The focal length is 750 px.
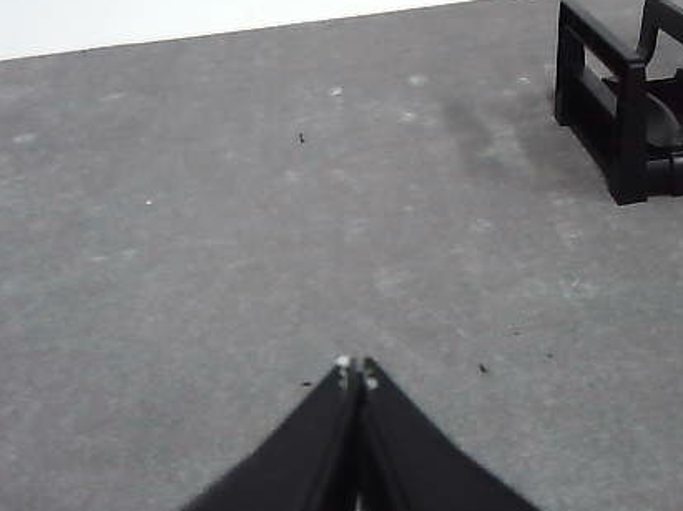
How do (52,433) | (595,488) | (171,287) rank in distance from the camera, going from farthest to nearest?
(171,287)
(52,433)
(595,488)

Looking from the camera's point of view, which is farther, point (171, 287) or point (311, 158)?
point (311, 158)

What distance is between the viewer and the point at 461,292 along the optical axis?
35.7 centimetres

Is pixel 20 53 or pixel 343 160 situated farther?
pixel 20 53

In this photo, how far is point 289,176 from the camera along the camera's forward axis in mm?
475

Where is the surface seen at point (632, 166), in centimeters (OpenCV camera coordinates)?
(15.4, -4.7, 39.5)

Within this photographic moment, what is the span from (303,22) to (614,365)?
54.6cm

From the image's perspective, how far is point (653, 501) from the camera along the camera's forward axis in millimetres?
252

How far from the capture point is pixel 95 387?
33.1 centimetres

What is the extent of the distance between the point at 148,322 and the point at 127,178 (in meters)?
0.17

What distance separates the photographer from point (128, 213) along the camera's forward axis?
458 millimetres

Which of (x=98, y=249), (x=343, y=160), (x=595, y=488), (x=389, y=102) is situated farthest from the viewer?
(x=389, y=102)

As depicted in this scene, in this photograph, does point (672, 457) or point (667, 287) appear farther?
point (667, 287)

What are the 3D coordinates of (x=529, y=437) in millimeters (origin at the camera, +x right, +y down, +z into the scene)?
(69, 67, 280)

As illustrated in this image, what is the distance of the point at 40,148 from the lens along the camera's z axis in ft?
1.83

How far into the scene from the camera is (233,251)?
1.342ft

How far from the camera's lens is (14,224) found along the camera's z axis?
46.3cm

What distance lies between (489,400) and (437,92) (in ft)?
1.05

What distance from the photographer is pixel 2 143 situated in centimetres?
57.3

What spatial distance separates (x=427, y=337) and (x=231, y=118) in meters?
0.29

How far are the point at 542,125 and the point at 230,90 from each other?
0.848 ft

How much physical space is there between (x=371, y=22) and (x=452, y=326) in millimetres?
466

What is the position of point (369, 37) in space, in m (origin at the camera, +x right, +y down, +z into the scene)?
(0.026, -0.200, 0.685)
